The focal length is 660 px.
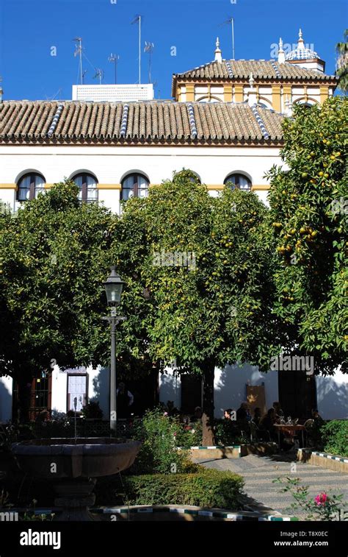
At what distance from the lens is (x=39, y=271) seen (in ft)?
60.3

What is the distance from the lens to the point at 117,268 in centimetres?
1928

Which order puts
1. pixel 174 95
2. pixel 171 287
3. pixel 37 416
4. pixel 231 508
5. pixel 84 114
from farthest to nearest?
pixel 174 95 > pixel 84 114 > pixel 37 416 > pixel 171 287 > pixel 231 508

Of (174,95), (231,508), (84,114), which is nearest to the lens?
(231,508)

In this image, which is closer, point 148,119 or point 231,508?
point 231,508

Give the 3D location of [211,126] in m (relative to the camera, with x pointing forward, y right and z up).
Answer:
(27.11, 1.52, 6.19)

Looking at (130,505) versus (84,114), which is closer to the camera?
(130,505)

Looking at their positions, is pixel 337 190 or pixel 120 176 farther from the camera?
pixel 120 176

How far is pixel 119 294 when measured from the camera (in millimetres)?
12867

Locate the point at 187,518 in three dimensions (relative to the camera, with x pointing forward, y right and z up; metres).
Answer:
(9.62, 0.20, -3.47)

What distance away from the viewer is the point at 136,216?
19.7m

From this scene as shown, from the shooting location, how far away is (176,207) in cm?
1812

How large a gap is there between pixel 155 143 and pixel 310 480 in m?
15.8

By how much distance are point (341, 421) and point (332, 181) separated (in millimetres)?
8968

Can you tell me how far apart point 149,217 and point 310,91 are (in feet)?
82.2

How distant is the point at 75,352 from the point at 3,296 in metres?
2.57

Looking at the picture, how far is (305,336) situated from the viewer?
12.7 metres

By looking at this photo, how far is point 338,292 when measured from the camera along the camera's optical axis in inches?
428

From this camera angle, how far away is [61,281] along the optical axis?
18.5 meters

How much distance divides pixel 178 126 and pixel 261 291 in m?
12.5

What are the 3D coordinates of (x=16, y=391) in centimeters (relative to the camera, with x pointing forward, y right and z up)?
(2536, -603, -430)

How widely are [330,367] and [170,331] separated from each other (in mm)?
4342

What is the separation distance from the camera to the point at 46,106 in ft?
93.0
